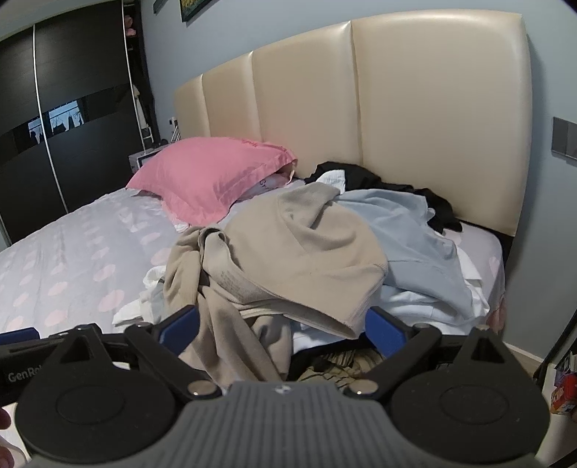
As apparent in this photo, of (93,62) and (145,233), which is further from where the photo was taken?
(93,62)

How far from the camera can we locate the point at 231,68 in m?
1.042

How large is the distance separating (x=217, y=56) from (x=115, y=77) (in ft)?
4.837

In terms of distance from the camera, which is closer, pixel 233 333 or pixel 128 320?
pixel 233 333

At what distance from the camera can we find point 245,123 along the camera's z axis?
3.724 feet

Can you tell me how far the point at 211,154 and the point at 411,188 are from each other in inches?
27.09

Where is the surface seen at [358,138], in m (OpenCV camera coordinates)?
(0.207, -0.282, 0.757)

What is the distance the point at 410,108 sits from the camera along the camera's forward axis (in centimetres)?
59.3

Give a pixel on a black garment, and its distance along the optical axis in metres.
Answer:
[369,179], 0.731 metres

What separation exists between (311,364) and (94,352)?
0.869 ft

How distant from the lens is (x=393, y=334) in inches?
3.74

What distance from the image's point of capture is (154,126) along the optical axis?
237.5 centimetres

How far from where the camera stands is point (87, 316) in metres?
0.459

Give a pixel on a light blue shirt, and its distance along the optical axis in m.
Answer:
[409, 238], 0.327 m

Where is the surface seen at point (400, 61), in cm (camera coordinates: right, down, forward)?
(28.1, -43.4, 54.9)

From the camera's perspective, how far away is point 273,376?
268mm

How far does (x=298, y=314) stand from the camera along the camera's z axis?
0.265 m

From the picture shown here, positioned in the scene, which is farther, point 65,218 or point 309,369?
point 65,218

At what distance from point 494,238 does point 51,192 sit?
2966 millimetres

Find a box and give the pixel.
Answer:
(563, 391)
